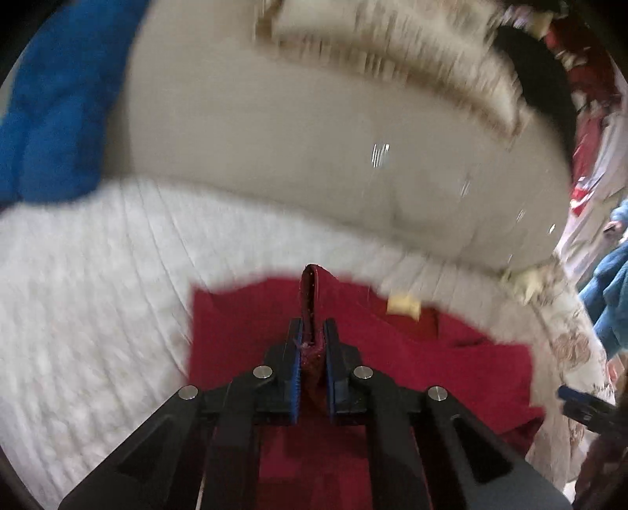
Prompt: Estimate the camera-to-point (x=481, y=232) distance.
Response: About 37.1 cm.

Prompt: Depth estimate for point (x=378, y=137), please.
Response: About 29.8 cm.

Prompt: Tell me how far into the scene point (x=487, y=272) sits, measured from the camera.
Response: About 45.7 cm.

